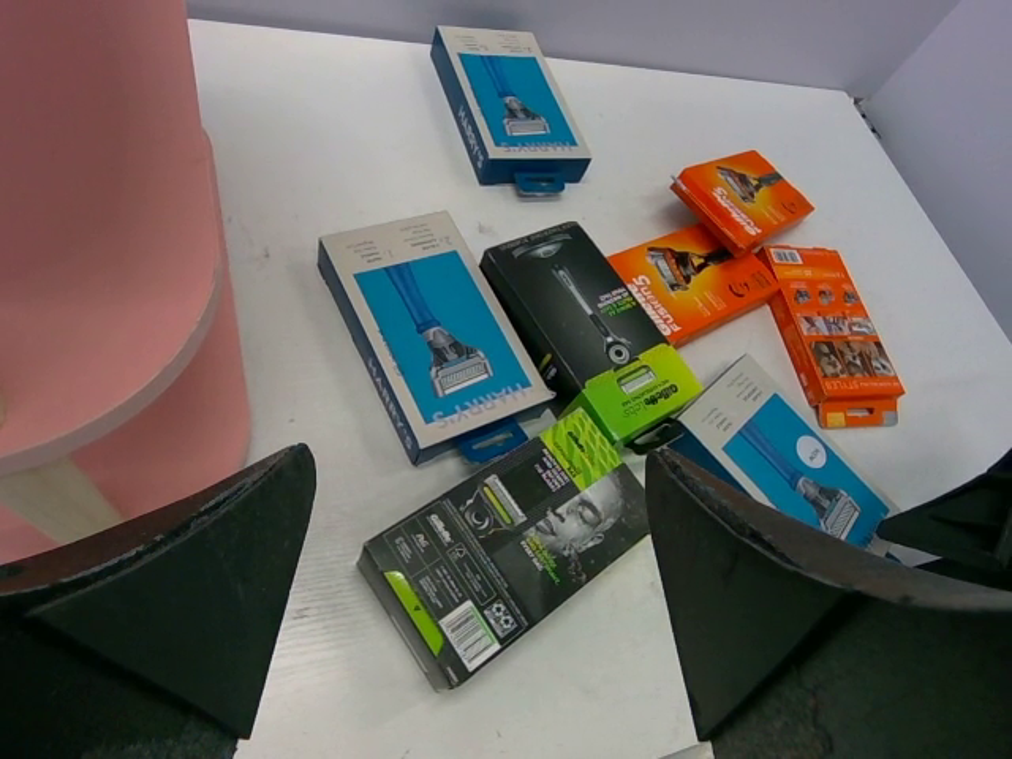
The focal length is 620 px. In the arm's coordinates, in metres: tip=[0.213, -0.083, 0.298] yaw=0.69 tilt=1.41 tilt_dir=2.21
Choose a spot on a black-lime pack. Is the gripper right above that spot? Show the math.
Black-lime pack: at (483, 562)
Spot straight below the gripper: (367, 627)
Offset right in the picture ~ 0.059 m
Offset up in the picture ~ 0.034 m
Picture right, in the arm's axes = (cos(yaw), sin(yaw)) = (cos(0.69), sin(0.69)) = (0.771, 0.637)
Picture up, in the arm's axes = (-sin(yaw), cos(yaw)) = (-0.637, 0.771)
Move = offset right * picture right + offset up * picture up = 0.059 * (0.771, 0.637) + 0.034 * (-0.637, 0.771) = (0.024, 0.064) m
Target = tip + move = (0.213, -0.083) + (0.024, 0.064) = (0.237, -0.019) m
Distance to move = sqrt(0.024**2 + 0.064**2) = 0.068 m
Lined up (within 0.02 m)? 0.068 >= 0.02, so no
